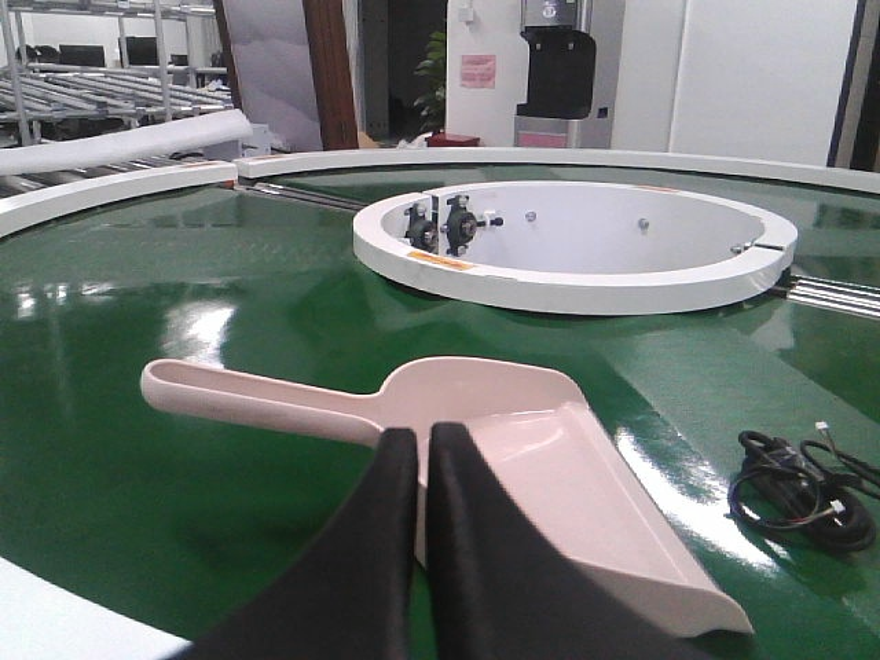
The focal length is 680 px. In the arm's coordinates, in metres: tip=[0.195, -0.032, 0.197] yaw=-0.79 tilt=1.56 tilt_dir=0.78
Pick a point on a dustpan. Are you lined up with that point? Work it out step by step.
Dustpan: at (550, 455)
Where the gripper would land if it went straight down: below the image
Error right in the image ≈ 0.086 m
Error up in the image ≈ 0.270 m
Image right, in the arm's axes = (cos(yaw), sin(yaw)) = (cos(-0.79), sin(-0.79)) = (0.704, -0.710)
Image up, in the arm's axes = (-sin(yaw), cos(yaw)) = (0.710, 0.704)
Move = error right · image right + error up · image up = 0.086 · (0.704, -0.710) + 0.270 · (0.710, 0.704) = (0.252, 0.129) m
New position = tip + move = (0.195, -0.032) + (0.252, 0.129) = (0.447, 0.097) m
Distance to move = √(0.252² + 0.129²) = 0.283 m
Lined up (within 0.02 m)? 0.283 ≥ 0.02, so no
